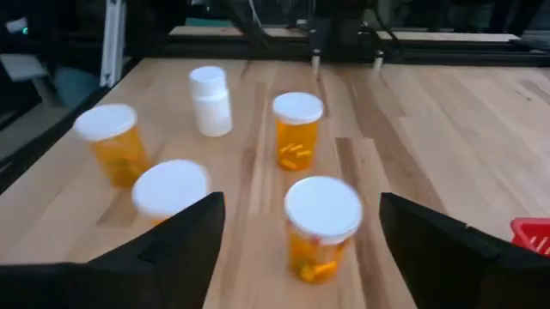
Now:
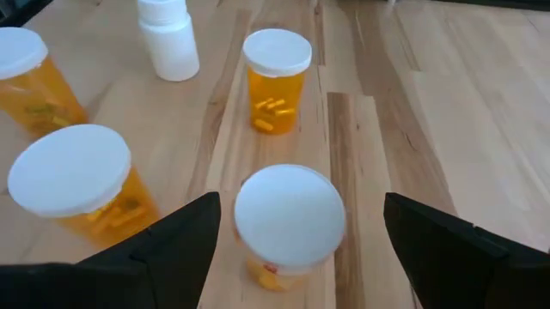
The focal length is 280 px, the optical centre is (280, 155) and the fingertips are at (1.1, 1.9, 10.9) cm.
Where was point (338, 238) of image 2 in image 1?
[359, 219]
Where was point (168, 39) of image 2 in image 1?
[212, 106]
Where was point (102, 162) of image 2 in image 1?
[190, 184]
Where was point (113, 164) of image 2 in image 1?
[198, 185]
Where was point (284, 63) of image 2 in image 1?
[303, 114]
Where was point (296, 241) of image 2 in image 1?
[330, 221]
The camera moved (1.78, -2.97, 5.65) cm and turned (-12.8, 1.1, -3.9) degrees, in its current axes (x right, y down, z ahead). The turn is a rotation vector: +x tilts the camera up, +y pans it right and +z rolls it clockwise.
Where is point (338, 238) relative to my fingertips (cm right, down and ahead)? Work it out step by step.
In image 1: (359, 219)
Lens distortion: small
With the camera's turn undone = (359, 219) rotated by (12.8, -1.1, 3.9) degrees = (349, 160)
Shift in y = 160 - 238 = -78 px
Pixels from centre = 160 - 155 = 5 px
Depth = (focal length * move down - pixels from centre * move ahead) / shift = (280 * (-2.97) - 5 * 5.65) / (-78) = (-831.6 - 28.25) / (-78) = -859.85 / (-78) = 11.0 cm
Right of the camera = (x - centre x) * depth / focal length = (338 - 280) * 11.0 / 280 = 2.3 cm
Down from the camera = (y - centre y) * depth / focal length = (238 - 155) * 11.0 / 280 = 3.3 cm
Offset = (right, down, depth) - fingertips = (2.3, 3.3, 11.0) - (1.1, 1.9, 10.9) = (1.2, 1.4, 0.1) cm
Would closing now pinch that exact spot? maybe
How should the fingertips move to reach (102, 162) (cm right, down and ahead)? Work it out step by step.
In image 1: (190, 184)
Lens distortion: small
With the camera's turn undone = (190, 184) rotated by (12.8, -1.1, 3.9) degrees = (184, 115)
Shift in x = 184 - 102 = 82 px
Pixels from centre = 184 - 280 = -96 px
Depth = (focal length * move right - pixels from centre * move ahead) / shift = (280 * 1.78 - (-96) * 5.65) / 82 = (498.4 - (-542.4)) / 82 = 1040.8 / 82 = 12.7 cm
Right of the camera = (x - centre x) * depth / focal length = (102 - 280) * 12.7 / 280 = -8.1 cm
Down from the camera = (y - centre y) * depth / focal length = (162 - 155) * 12.7 / 280 = 0.3 cm
Offset = (right, down, depth) - fingertips = (-8.1, 0.3, 12.7) - (1.1, 1.9, 10.9) = (-9.2, -1.6, 1.8) cm
Would closing now pinch that exact spot? no
